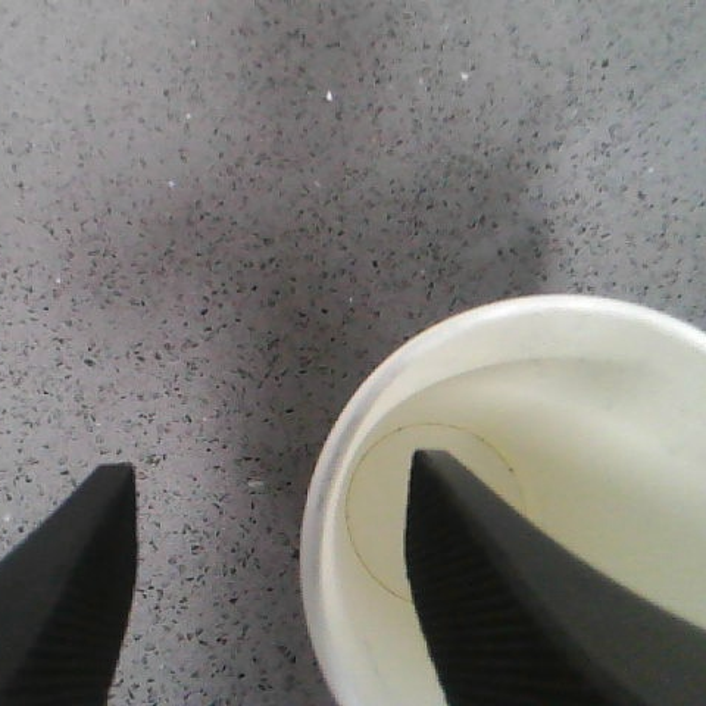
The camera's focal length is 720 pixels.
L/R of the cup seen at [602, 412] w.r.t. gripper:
right
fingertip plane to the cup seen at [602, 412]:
0.043 metres
